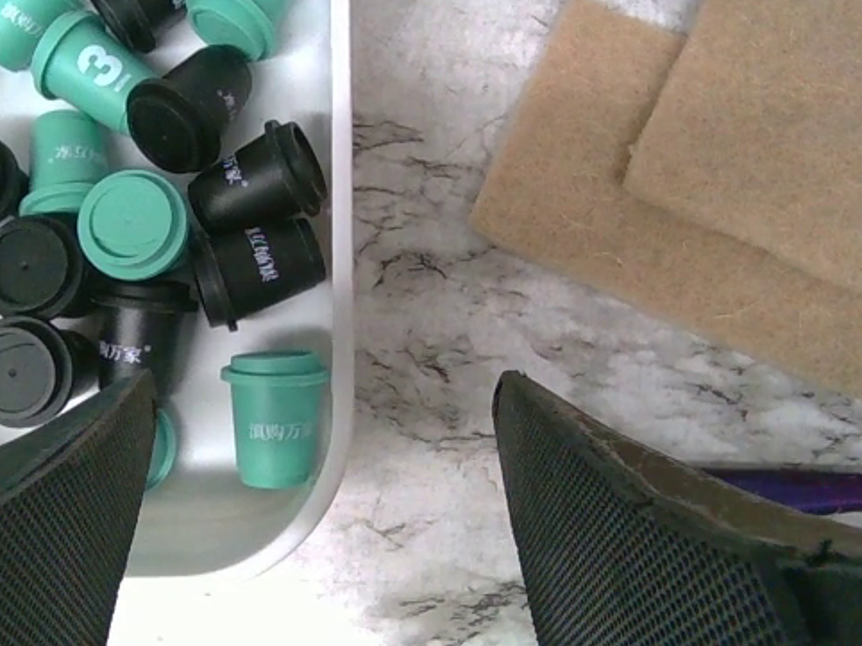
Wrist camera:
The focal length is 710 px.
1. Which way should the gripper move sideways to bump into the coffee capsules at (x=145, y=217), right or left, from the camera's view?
Left
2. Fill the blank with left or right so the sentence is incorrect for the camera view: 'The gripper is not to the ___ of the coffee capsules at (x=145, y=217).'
Right
